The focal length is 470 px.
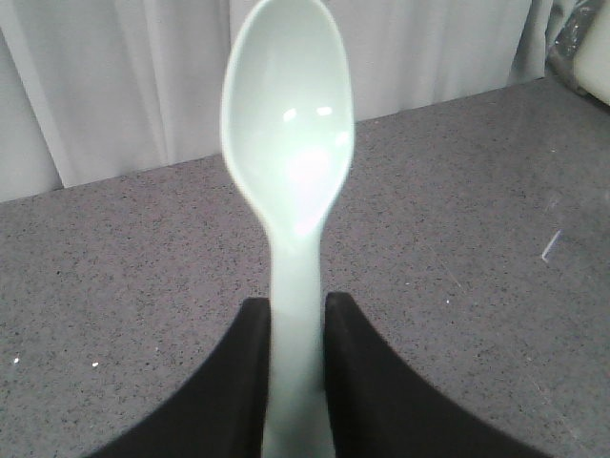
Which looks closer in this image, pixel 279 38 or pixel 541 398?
pixel 279 38

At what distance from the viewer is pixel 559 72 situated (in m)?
0.801

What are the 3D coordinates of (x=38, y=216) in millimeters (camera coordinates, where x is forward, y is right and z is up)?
(559, -303, -7)

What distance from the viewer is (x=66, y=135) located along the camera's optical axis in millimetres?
545

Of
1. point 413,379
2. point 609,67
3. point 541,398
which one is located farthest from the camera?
point 609,67

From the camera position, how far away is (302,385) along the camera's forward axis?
10.8cm

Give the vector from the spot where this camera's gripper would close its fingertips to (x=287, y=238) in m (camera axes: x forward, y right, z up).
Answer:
(0.006, -0.002, 0.023)

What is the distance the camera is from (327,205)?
13.7 cm

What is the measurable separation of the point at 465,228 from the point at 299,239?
486 mm

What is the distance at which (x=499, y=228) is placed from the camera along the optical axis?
22.55 inches

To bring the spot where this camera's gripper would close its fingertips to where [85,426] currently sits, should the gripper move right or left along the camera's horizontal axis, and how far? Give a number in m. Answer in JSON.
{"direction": "left", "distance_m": 0.176}

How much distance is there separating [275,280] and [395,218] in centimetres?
48.4

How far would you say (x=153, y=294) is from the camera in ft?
1.611

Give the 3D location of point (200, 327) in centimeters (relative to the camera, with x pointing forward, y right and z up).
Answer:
(46.7, -9.4, -11.7)

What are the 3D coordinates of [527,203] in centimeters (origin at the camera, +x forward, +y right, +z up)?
(60.4, 29.6, 0.8)

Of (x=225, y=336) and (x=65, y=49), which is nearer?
(x=225, y=336)

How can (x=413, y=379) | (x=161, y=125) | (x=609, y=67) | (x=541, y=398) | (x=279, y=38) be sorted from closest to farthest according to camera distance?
(x=413, y=379)
(x=279, y=38)
(x=541, y=398)
(x=161, y=125)
(x=609, y=67)

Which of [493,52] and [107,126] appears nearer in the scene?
[107,126]

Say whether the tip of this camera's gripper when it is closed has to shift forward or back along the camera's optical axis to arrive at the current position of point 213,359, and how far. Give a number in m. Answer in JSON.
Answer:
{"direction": "back", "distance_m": 0.034}

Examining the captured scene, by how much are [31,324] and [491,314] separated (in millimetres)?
459

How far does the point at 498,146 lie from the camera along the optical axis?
68.4 centimetres

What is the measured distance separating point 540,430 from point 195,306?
33.5cm

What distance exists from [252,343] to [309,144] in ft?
0.245

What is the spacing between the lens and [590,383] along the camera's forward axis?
439mm

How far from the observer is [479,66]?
753mm

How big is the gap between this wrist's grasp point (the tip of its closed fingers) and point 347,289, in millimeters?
391

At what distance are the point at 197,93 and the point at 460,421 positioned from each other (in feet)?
1.839
